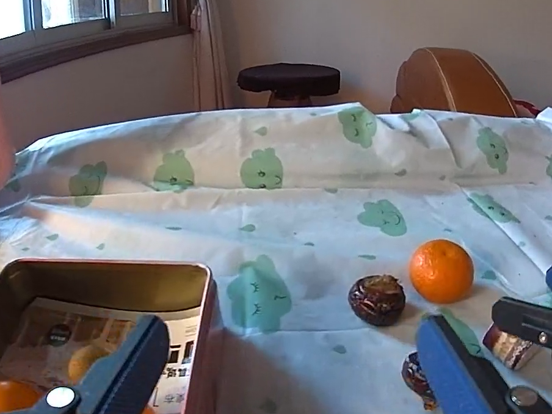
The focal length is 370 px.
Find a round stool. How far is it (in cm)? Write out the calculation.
Pixel: (290, 82)
Edge pixels: (237, 85), (340, 85)
Size in the image = 340 - 237 = 103 px
True size ≈ 58.0 cm
Depth = focal length * true size / size in the image = 370 * 58.0 / 103 = 208.3 cm
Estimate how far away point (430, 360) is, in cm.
10.4
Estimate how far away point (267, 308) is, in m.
0.24
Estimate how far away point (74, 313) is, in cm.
21.9
